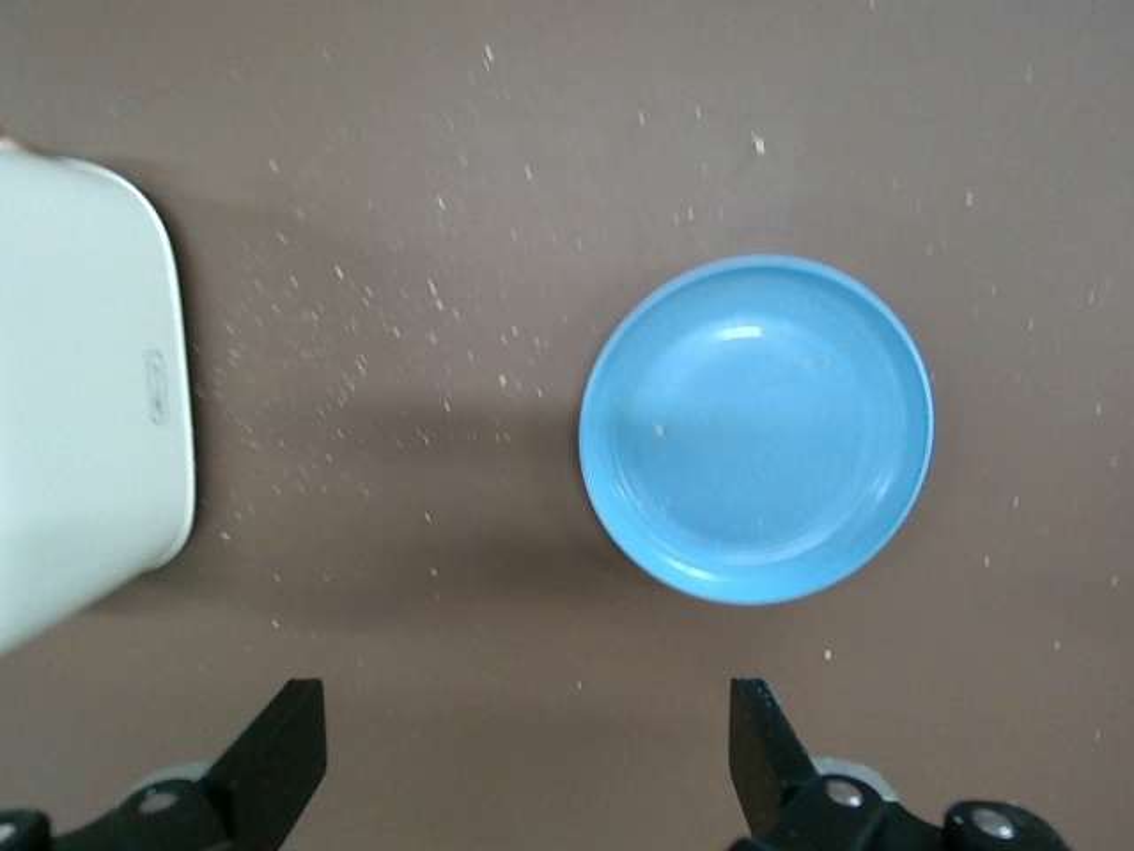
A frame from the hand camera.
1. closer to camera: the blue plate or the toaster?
the toaster
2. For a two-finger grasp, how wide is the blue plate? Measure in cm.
19.8 cm
